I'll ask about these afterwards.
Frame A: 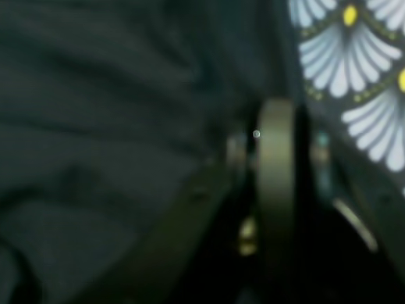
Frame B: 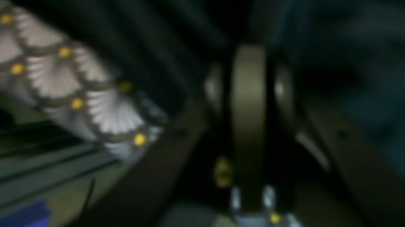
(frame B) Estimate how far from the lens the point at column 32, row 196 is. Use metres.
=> 0.406
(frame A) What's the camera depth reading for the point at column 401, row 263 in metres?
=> 0.061
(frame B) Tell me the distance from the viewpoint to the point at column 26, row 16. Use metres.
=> 0.221
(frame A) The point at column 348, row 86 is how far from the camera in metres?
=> 0.121
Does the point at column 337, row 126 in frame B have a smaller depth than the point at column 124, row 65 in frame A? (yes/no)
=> yes
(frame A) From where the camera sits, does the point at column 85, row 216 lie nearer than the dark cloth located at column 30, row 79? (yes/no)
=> yes
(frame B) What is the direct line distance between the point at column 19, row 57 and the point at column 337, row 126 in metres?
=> 0.189
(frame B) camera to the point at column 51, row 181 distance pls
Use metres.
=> 0.426
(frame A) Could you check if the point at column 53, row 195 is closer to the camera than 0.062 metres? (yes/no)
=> no
